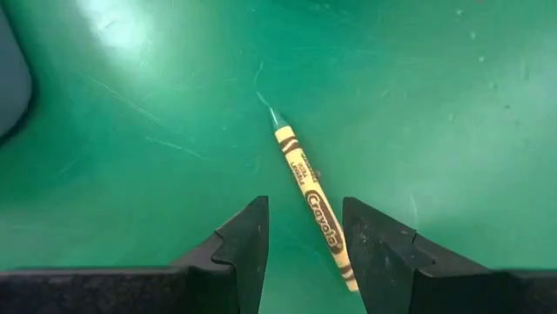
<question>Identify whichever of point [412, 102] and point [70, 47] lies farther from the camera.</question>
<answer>point [70, 47]</answer>
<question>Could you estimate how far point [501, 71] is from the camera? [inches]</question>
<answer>5.1</answer>
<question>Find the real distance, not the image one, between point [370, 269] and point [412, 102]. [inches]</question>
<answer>3.4</answer>
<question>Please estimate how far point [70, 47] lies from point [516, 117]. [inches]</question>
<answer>9.4</answer>
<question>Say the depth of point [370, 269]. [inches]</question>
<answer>3.2</answer>
